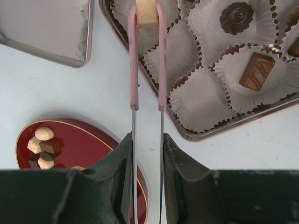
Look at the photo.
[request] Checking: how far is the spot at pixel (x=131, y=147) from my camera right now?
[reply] From where the picture was taken, the spot at pixel (x=131, y=147) is about 4.3 inches away.
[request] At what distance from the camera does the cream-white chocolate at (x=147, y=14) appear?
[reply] The cream-white chocolate at (x=147, y=14) is at a depth of 5.2 inches.
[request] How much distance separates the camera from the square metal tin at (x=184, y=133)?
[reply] The range from the camera to the square metal tin at (x=184, y=133) is 8.2 inches.
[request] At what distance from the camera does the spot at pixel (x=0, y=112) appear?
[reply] The spot at pixel (x=0, y=112) lies at roughly 15.0 inches from the camera.
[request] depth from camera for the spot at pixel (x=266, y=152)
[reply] Along the camera's viewing axis, the spot at pixel (x=266, y=152) is 9.2 inches out.
